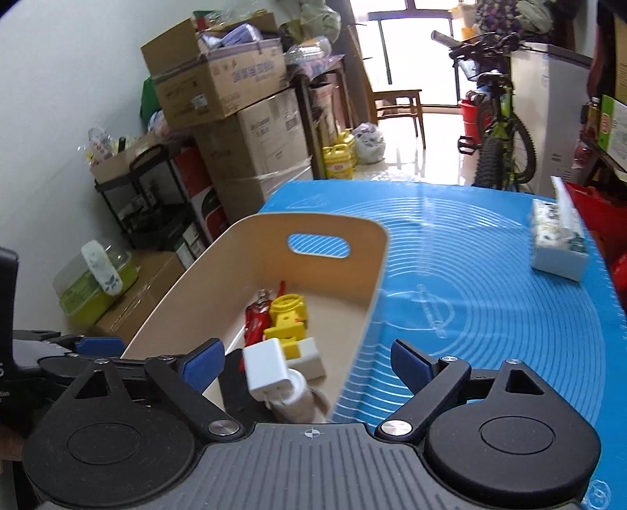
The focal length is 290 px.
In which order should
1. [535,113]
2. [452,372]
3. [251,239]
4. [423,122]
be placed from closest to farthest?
1. [452,372]
2. [251,239]
3. [535,113]
4. [423,122]

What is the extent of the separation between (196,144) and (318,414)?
110.0 centimetres

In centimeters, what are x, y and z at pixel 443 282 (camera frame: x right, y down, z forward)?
(17.7, 0.8, 36.8)

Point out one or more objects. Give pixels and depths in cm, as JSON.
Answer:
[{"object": "white patterned tissue pack", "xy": [558, 243], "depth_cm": 29.6}]

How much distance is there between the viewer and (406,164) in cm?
167.0

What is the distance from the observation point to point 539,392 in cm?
6.4

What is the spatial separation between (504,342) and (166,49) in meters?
1.097

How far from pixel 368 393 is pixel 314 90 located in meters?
1.489

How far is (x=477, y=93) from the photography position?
4.888 ft

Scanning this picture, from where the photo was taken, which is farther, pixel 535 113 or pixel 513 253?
pixel 535 113

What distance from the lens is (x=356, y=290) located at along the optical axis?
362 mm

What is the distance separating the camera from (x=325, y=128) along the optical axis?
148.8 centimetres

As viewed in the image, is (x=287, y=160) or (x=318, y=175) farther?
(x=318, y=175)

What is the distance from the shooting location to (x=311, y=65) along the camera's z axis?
1.066 meters

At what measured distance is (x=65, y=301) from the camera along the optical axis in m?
0.757

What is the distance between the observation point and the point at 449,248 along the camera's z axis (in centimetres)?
41.2

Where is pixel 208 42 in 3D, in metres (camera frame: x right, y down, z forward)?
(-0.349, -0.787, 0.707)

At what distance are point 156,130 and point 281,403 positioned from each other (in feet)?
3.891
